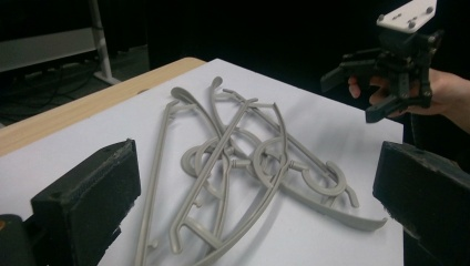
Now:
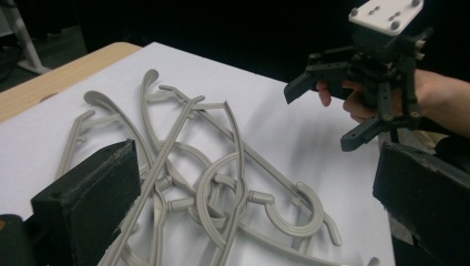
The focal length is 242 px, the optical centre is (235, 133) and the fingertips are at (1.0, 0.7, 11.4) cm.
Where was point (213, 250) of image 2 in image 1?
[263, 194]
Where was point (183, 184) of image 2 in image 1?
[242, 153]
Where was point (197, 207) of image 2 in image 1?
[253, 165]
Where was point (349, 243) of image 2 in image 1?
[365, 209]
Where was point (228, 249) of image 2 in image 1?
[273, 194]
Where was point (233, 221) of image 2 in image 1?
[277, 178]
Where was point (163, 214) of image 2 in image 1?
[229, 167]
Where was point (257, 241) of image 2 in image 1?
[294, 196]
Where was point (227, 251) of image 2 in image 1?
[272, 194]
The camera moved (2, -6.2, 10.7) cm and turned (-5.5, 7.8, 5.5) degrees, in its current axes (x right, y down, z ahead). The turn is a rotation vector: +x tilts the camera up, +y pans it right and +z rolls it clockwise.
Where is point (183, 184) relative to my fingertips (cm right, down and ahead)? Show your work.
Match in image 1: (242, 153)
Lens distortion: small
Without the rotation = (242, 153) rotated by (5.5, -7.8, -5.5) degrees = (210, 131)
Shift in y = 131 - 184 = -53 px
Pixels from centre = 131 - 133 = -2 px
Depth = (focal length × move down - pixels from centre × move ahead) / shift = (242 × (-6.2) - (-2) × 10.7) / (-53) = (-1500.4 - (-21.4)) / (-53) = -1479 / (-53) = 27.9 cm
Right of the camera = (x - centre x) × depth / focal length = (183 - 235) × 27.9 / 242 = -6.0 cm
Down from the camera = (y - centre y) × depth / focal length = (184 - 133) × 27.9 / 242 = 5.9 cm
Offset = (right, down, depth) - fingertips = (-6.0, 5.9, 27.9) - (1.0, 0.7, 11.4) = (-7.0, 5.2, 16.5) cm
Between the fingers? no
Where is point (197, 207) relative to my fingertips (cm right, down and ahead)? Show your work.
Match in image 1: (253, 165)
Lens distortion: small
Without the rotation = (253, 165) rotated by (5.5, -7.8, -5.5) degrees = (222, 141)
Shift in y = 141 - 207 = -66 px
Pixels from centre = 141 - 133 = 8 px
Depth = (focal length × move down - pixels from centre × move ahead) / shift = (242 × (-6.2) - 8 × 10.7) / (-66) = (-1500.4 - 85.6) / (-66) = -1586 / (-66) = 24.0 cm
Right of the camera ≈ -3.7 cm
Down from the camera ≈ 7.5 cm
Offset = (right, down, depth) - fingertips = (-3.7, 7.5, 24.0) - (1.0, 0.7, 11.4) = (-4.7, 6.8, 12.6) cm
Between the fingers? no
